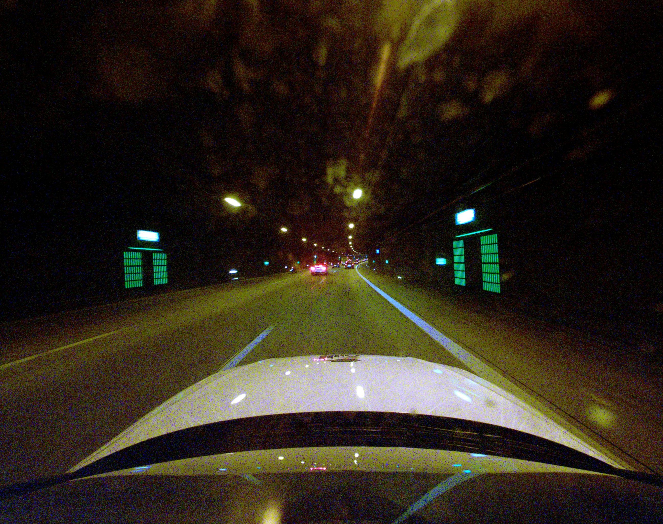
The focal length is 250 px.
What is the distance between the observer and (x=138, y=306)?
28.8 feet

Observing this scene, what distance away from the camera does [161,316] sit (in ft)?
23.5

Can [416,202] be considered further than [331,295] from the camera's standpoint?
Yes

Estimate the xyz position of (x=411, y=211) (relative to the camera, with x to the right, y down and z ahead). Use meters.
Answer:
(5.66, -3.63, 18.57)

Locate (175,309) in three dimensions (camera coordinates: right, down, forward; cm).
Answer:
(-531, 160, 819)

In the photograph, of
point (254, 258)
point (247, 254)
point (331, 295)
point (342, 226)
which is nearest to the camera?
point (331, 295)

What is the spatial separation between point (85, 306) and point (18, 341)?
493 centimetres

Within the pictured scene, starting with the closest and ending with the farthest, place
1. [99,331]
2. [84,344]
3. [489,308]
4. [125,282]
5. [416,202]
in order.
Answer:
[84,344] → [99,331] → [489,308] → [125,282] → [416,202]

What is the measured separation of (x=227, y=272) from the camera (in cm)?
2238

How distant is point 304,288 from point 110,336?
31.9ft

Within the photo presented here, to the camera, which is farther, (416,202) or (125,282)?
(416,202)

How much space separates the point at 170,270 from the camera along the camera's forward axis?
15189mm

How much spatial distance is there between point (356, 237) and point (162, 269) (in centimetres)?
2736

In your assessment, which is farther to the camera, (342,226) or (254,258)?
(254,258)

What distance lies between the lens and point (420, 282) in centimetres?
1612

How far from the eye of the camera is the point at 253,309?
8.03 m

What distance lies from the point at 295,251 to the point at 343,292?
131 feet

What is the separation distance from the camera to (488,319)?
639 centimetres

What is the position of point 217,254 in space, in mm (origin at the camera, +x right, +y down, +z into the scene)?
(-9955, -500, 20840)

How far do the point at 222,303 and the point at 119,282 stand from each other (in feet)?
20.5

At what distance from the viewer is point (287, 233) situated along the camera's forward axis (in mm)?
28939

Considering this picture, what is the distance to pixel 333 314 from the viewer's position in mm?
7127

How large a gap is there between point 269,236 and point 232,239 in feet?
23.7
